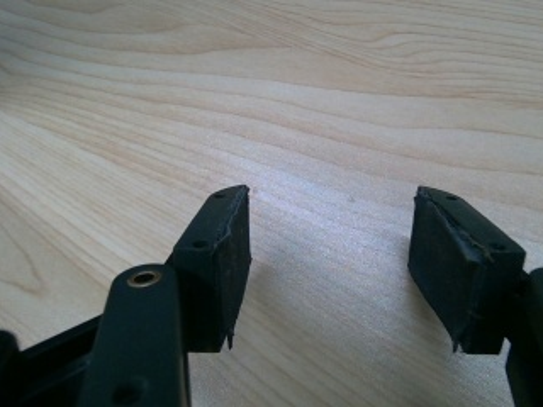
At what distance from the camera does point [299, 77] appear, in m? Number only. 0.154
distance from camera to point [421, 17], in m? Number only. 0.160
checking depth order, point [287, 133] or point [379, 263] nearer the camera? point [379, 263]
